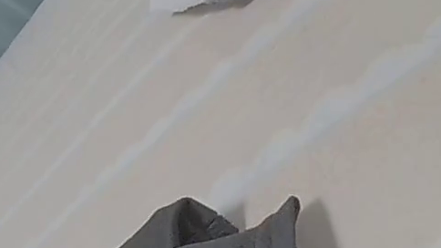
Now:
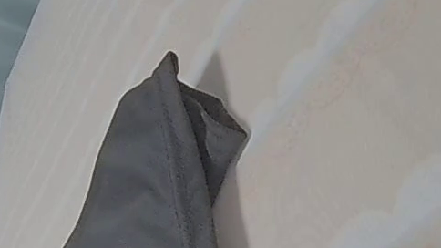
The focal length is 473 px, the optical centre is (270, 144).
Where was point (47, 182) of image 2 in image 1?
[18, 209]
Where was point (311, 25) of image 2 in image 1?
out of view
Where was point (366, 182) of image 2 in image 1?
out of view
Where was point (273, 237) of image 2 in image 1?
out of view
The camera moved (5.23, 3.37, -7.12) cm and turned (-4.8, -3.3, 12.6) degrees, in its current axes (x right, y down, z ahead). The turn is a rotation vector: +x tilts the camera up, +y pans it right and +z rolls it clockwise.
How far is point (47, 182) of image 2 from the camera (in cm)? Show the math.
In image 1: (18, 209)
Lens distortion: too large to triangulate
Estimated depth ≈ 52.7 cm
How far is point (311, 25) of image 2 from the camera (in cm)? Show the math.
In image 1: out of view, so can't triangulate
Estimated depth ≈ 19.0 cm
